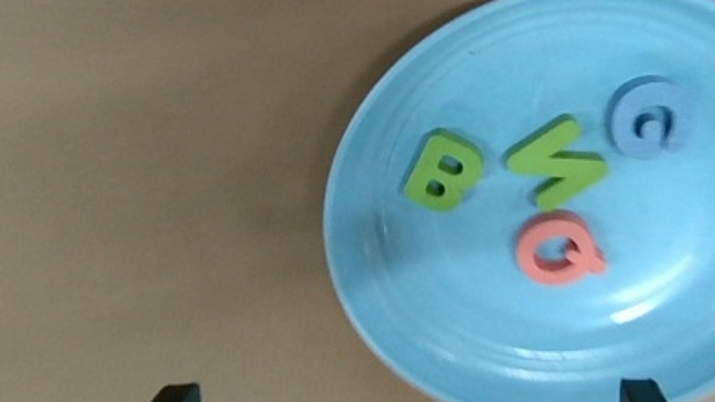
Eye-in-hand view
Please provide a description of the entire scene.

A glossy light blue plate occupies the right side of the view and extends beyond the frame. On it lie two green letters, one pinkish-red letter and one blue letter. The surface beneath is plain brown, and two dark tips are visible at the bottom edge of the image.

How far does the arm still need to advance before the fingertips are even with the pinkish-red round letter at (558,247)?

0.126 m.

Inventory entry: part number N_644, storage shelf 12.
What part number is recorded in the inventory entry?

N_644

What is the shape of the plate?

Round

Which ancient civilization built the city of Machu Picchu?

The Inca civilization

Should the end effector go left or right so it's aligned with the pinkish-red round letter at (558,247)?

Right.

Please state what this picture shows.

The picture shows several colored toy letters resting on a blue plate, which sits on a brown surface.

